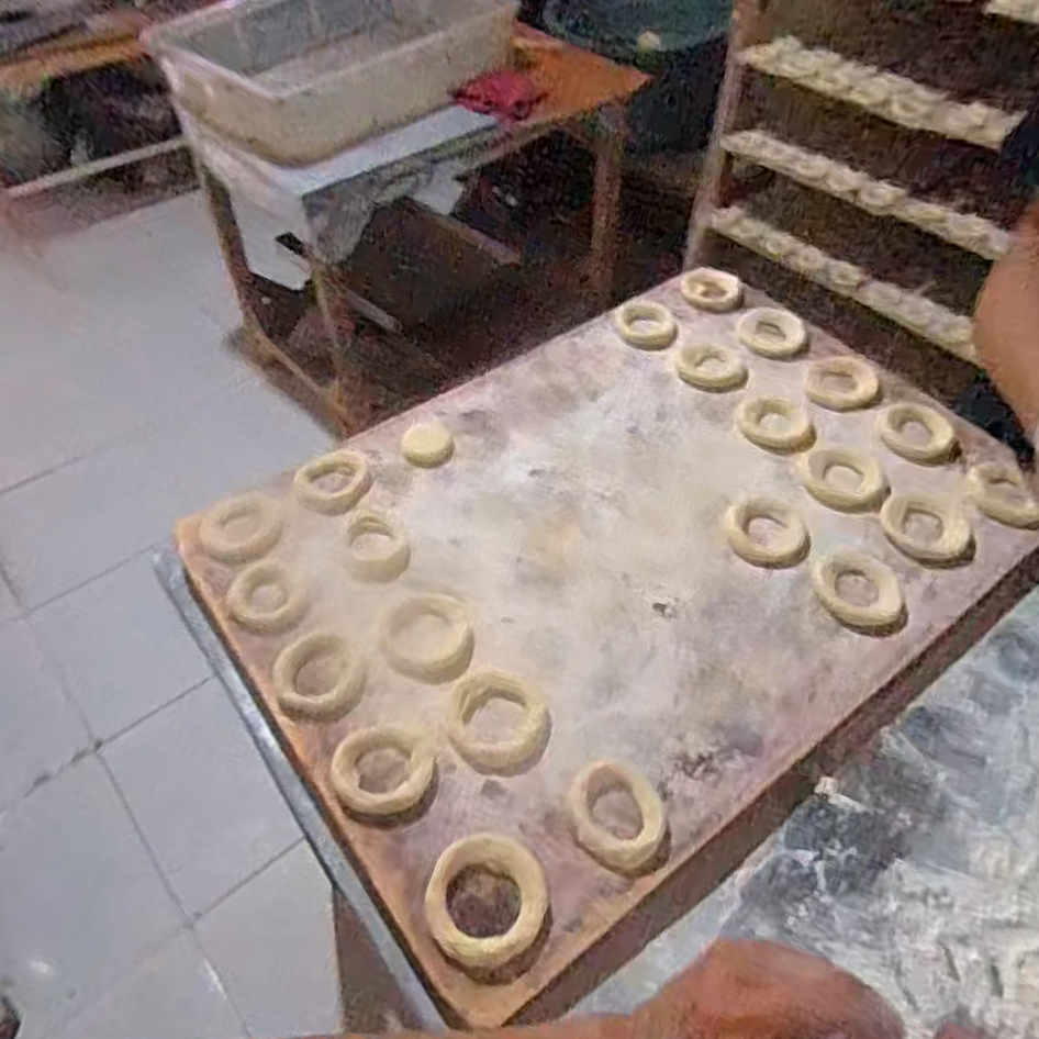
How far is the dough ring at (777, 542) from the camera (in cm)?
61.2
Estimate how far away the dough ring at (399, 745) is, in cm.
48.1
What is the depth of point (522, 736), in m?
0.507
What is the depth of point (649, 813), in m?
0.468
